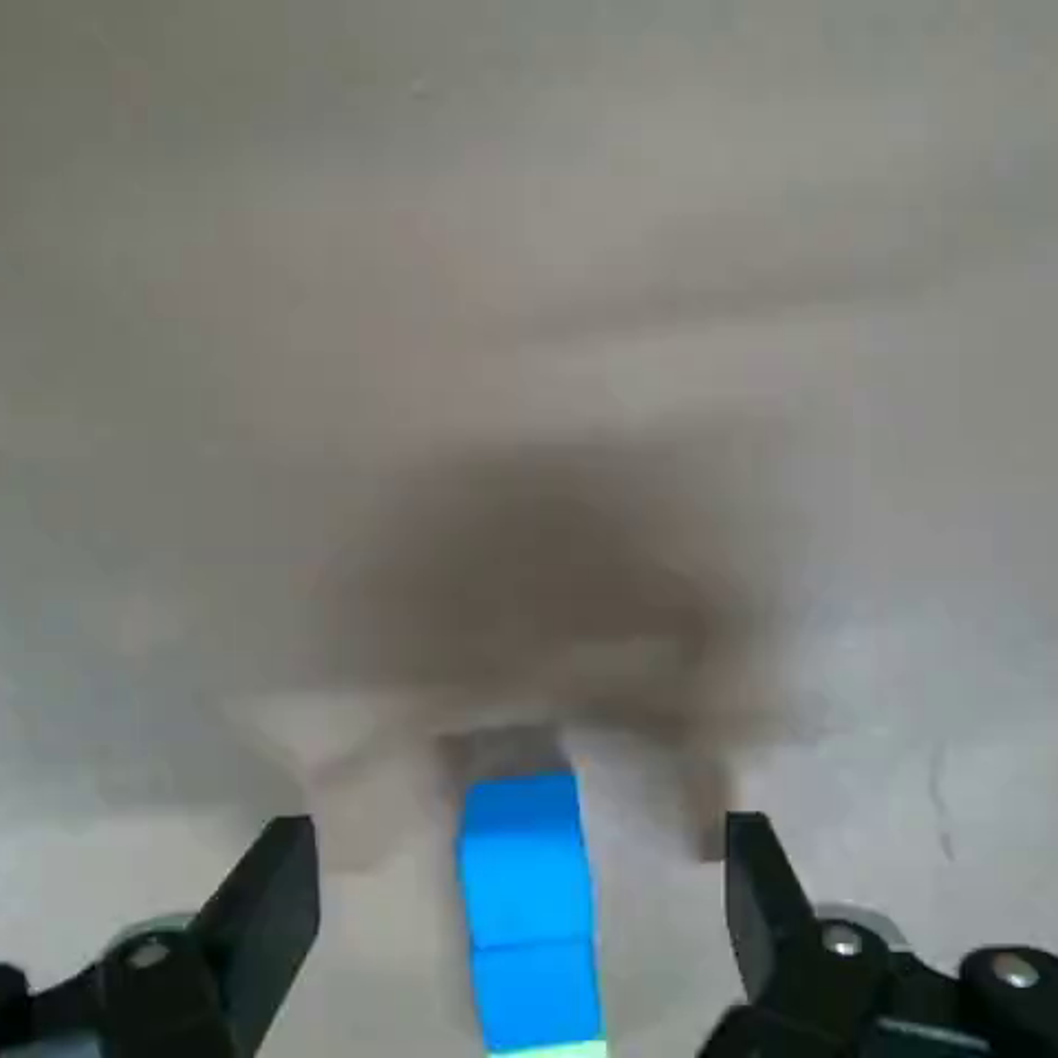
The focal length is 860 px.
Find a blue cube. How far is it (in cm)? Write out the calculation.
Location: (521, 880)
Opposite edges: (518, 778), (531, 941)
Apparent size = sqrt((531 - 518)^2 + (941 - 778)^2) = 164 px
Physical size: about 2.6 cm
Depth = focal length * physical size / apparent size = 860 * 2.6 / 164 = 13.6 cm
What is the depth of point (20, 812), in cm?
15.1
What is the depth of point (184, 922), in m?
0.111
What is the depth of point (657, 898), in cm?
15.8
